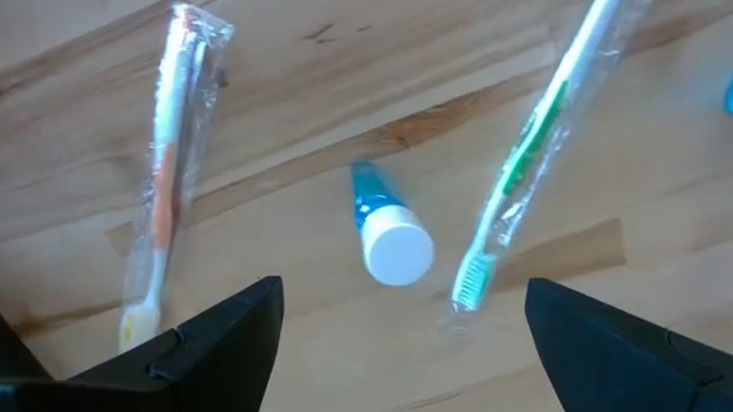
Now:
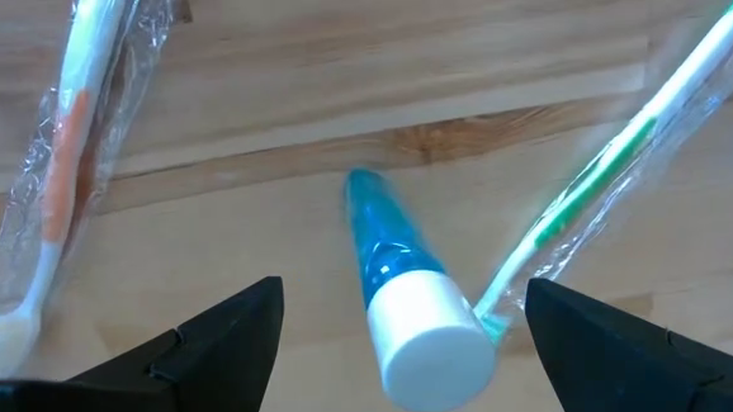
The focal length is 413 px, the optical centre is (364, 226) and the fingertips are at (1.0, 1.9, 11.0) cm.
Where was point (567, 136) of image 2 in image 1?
[503, 108]
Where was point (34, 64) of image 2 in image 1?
[137, 134]
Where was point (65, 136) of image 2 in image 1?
[161, 176]
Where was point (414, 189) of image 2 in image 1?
[400, 169]
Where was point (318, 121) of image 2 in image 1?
[323, 133]
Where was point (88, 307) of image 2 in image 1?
[189, 294]
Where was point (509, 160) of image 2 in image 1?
[465, 134]
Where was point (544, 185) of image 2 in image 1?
[497, 147]
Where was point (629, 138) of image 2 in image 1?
[551, 100]
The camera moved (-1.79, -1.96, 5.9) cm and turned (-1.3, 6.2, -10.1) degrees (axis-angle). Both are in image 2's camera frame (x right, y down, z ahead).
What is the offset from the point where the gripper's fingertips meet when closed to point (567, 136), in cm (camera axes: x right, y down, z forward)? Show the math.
In image 1: (503, 108)
Lens distortion: small
Corrected for the turn = (503, 108) rotated by (1.3, -6.2, 10.1) degrees = (474, 124)
Disparity in x = 474 - 567 = -93 px
Pixels from centre = 474 - 364 = 110 px
Depth = (focal length * move right - pixels from centre * move ahead) / disparity = (413 * (-1.79) - 110 * 5.9) / (-93) = (-739.27 - 649) / (-93) = -1388.27 / (-93) = 14.9 cm
Right of the camera = (x - centre x) * depth / focal length = (567 - 364) * 14.9 / 413 = 7.3 cm
Down from the camera = (y - centre y) * depth / focal length = (136 - 226) * 14.9 / 413 = -3.2 cm
From the fingertips = (right, down, depth) - fingertips = (7.3, -3.2, 14.9) - (1.0, 1.9, 11.0) = (6.3, -5.1, 3.9) cm
Between the fingers? no
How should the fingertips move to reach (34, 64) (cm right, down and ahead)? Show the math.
In image 1: (137, 134)
Lens distortion: small
Corrected for the turn = (137, 134) rotated by (1.3, -6.2, 10.1) degrees = (96, 72)
Disparity in x = 96 - 34 = 62 px
Pixels from centre = 96 - 364 = -268 px
Depth = (focal length * move right - pixels from centre * move ahead) / disparity = (413 * (-1.79) - (-268) * 5.9) / 62 = (-739.27 - (-1581.2)) / 62 = 841.93 / 62 = 13.6 cm
Right of the camera ≈ -11.0 cm
Down from the camera ≈ -5.5 cm
From the fingertips = (right, down, depth) - fingertips = (-11.0, -5.5, 13.6) - (1.0, 1.9, 11.0) = (-12.0, -7.4, 2.6) cm
Between the fingers? no
